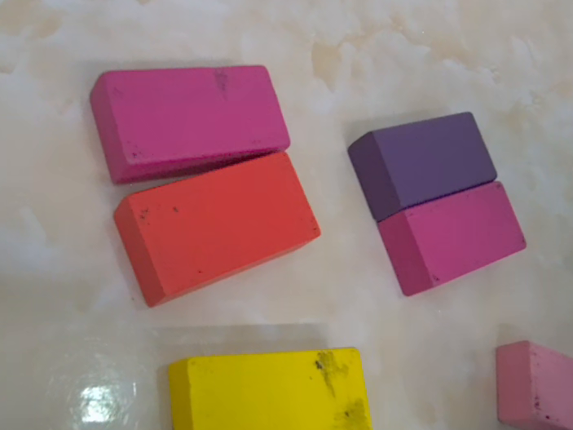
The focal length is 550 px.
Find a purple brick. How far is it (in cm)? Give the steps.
Location: (419, 162)
Edges: (408, 123), (435, 198)
Span in pixels = √((435 - 408)² + (198 - 123)²) = 80 px
Physical span ≈ 2.9 cm
Depth = focal length × physical span / span in pixels = 550 × 2.9 / 80 = 19.9 cm
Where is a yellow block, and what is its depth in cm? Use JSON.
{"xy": [261, 410], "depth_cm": 15.4}
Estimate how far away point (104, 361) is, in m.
0.154
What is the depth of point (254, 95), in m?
0.182
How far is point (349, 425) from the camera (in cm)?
16.5
